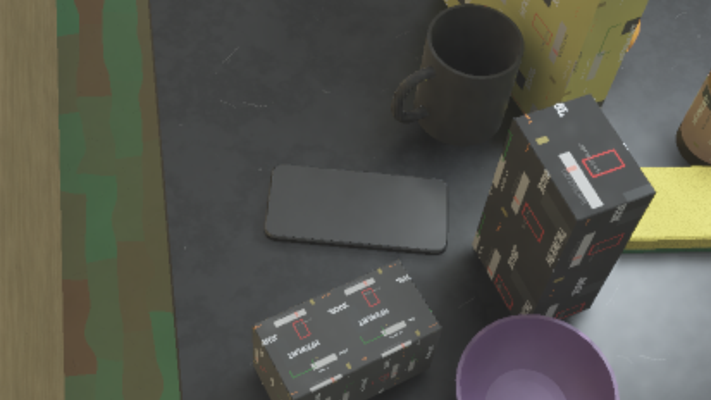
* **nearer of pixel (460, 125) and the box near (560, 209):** the box near (560, 209)
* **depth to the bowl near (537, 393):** 79.0cm
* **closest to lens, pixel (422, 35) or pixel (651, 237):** pixel (651, 237)
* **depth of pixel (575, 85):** 85.9cm
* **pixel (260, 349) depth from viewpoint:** 73.6cm
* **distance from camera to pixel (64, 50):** 182.2cm
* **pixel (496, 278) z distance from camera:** 83.3cm
